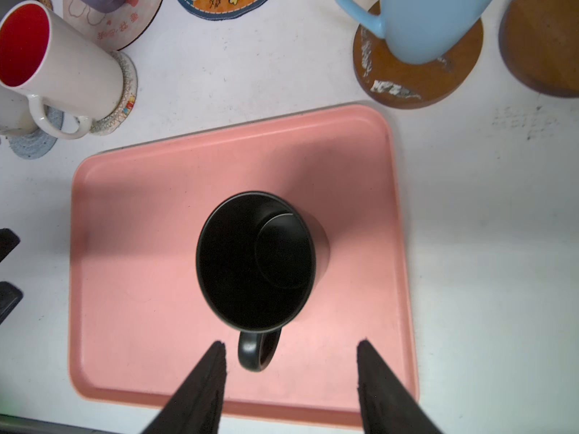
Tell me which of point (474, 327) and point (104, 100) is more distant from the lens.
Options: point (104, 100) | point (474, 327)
point (104, 100)
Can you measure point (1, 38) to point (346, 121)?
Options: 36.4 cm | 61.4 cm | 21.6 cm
36.4 cm
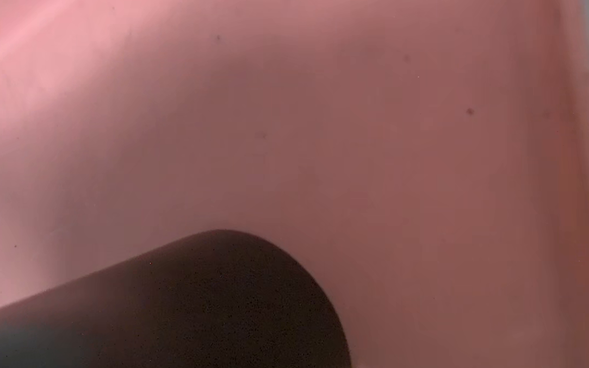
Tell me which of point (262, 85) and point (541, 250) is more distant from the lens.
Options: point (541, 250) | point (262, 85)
point (262, 85)
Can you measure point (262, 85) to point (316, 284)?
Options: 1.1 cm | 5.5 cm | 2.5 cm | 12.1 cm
5.5 cm
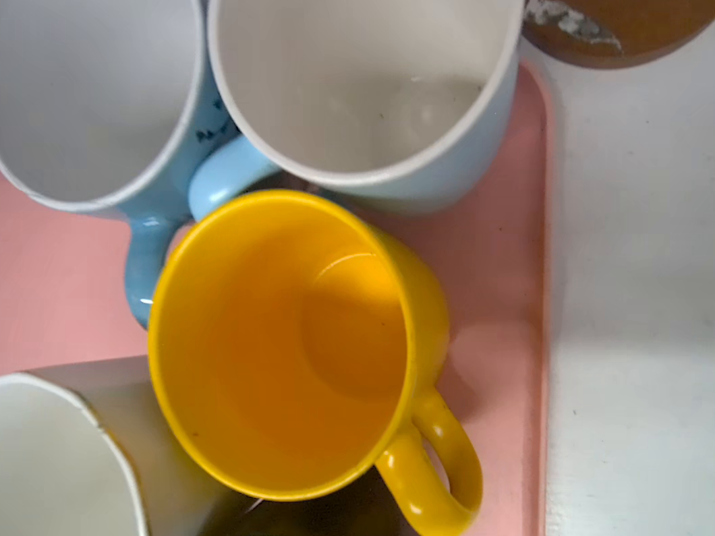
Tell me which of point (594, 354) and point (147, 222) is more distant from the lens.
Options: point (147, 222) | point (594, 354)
point (594, 354)
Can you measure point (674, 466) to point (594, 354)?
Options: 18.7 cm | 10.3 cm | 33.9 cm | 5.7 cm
5.7 cm
